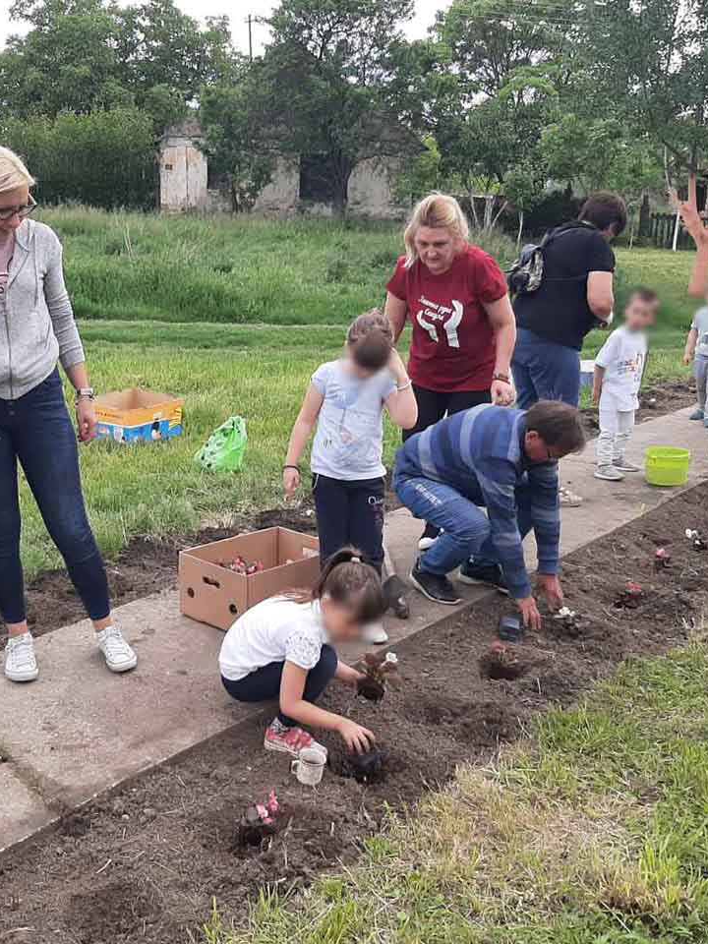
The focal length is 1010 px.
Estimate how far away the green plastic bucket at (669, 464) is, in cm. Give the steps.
Endpoints: (643, 465), (690, 465)
True size: about 31.0 cm
Size in the image = 690 - 643 = 47 px
Distance = focal length * true size / size in the image = 1010 * 31.0 / 47 = 666.2 cm
